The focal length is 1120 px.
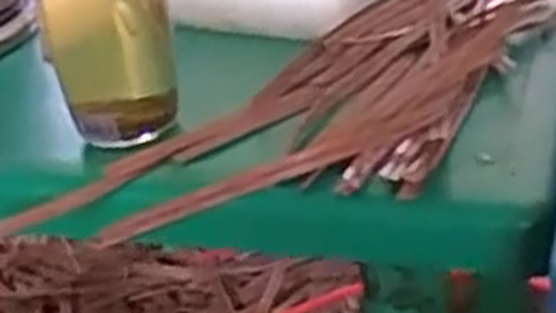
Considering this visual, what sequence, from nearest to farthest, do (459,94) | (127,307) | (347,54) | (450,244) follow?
(450,244) < (459,94) < (347,54) < (127,307)

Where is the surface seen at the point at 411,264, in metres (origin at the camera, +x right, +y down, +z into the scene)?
(0.076, 0.061, 0.642)

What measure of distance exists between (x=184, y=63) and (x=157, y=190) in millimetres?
171

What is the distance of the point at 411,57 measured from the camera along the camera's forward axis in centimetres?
76.8

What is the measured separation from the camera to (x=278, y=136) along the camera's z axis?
0.694m

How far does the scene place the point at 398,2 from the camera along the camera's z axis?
2.721 ft

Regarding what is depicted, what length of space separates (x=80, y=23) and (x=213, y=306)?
468 millimetres

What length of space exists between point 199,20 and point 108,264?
532 millimetres

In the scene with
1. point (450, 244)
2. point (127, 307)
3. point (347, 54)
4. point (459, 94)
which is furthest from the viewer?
point (127, 307)

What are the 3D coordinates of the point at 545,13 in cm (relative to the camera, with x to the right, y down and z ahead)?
(19.2, -10.2, 80.4)

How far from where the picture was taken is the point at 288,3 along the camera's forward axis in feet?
2.713

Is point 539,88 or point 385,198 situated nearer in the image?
point 385,198

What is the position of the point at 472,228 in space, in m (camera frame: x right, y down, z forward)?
(0.104, 0.039, 0.611)

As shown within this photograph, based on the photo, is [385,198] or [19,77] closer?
[385,198]

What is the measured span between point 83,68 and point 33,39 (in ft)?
0.221

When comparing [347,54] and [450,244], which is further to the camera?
[347,54]

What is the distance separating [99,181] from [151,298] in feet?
2.110

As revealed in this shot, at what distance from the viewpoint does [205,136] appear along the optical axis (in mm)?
694

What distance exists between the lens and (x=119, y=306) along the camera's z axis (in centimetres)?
128.4

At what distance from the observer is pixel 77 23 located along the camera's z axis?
0.890 m

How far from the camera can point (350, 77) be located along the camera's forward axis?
743mm

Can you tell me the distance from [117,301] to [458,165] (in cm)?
72.2

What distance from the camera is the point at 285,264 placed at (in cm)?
127.9
